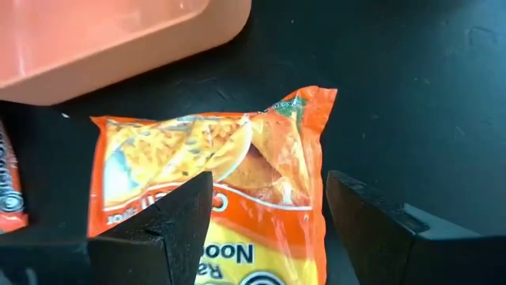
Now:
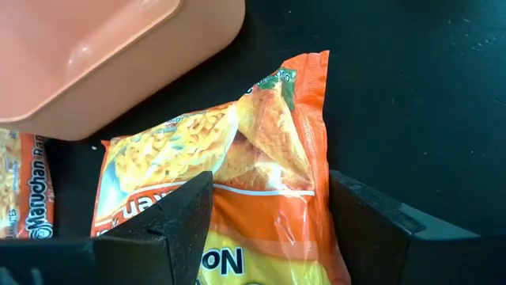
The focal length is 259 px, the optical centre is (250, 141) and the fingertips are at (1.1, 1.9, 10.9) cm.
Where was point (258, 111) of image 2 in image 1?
[275, 133]
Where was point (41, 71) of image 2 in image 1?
out of view
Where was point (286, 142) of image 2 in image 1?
[296, 166]
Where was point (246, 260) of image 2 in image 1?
[256, 253]
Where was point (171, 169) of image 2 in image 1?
[189, 170]
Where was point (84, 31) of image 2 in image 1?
out of view
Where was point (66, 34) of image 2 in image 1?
out of view
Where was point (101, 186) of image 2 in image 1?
[105, 170]
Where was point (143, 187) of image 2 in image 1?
[161, 183]
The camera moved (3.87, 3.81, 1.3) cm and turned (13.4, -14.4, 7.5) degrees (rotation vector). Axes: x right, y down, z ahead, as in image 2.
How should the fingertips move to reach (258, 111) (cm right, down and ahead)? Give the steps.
Same point in image 1: (275, 133)
Lens distortion: small
With the camera's turn undone = (275, 133) rotated by (-13.4, 14.4, -7.5) degrees = (348, 188)
Parallax in x = 348 - 258 = 90 px
Pixels from centre = 348 - 250 = 98 px
Depth = (focal length * move right - pixels from centre * move ahead) / parallax = (259 * 3.87 - 98 * 1.3) / 90 = (1002.33 - 127.4) / 90 = 874.93 / 90 = 9.7 cm
Right of the camera = (x - centre x) * depth / focal length = (258 - 250) * 9.7 / 259 = 0.3 cm
Down from the camera = (y - centre y) * depth / focal length = (111 - 141) * 9.7 / 259 = -1.1 cm
From the fingertips = (right, down, depth) - fingertips = (0.3, -1.1, 9.7) - (1.1, 1.9, 10.9) = (-0.8, -3.0, -1.2) cm
Between the fingers? no
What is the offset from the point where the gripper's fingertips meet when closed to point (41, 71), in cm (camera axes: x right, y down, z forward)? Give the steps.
Same point in image 1: out of view, so can't triangulate
Depth by eye: about 23.2 cm
Right of the camera: about -19.0 cm
Down from the camera: about -6.3 cm
From the fingertips = (right, down, depth) - fingertips = (-19.0, -6.3, 23.2) - (1.1, 1.9, 10.9) = (-20.1, -8.2, 12.3) cm
Between the fingers? no
